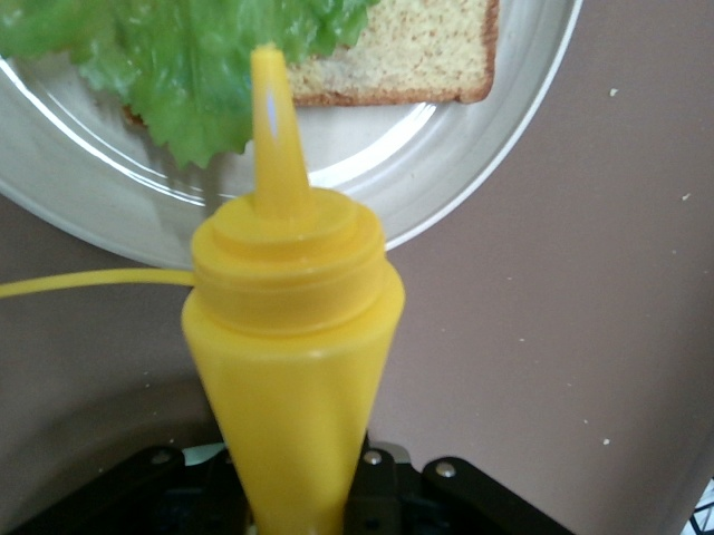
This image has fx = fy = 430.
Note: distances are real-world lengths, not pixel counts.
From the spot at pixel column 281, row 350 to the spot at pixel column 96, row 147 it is 11 cm.
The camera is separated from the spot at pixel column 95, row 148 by 13 cm.
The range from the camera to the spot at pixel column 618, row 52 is 18 cm.
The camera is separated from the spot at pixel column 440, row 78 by 14 cm.
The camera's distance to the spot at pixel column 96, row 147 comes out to 13 cm.
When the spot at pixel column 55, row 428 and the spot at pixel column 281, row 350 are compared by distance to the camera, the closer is the spot at pixel column 281, row 350.
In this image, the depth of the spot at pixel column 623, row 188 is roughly 22 cm.
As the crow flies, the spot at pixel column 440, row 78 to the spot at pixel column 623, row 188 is 13 cm.
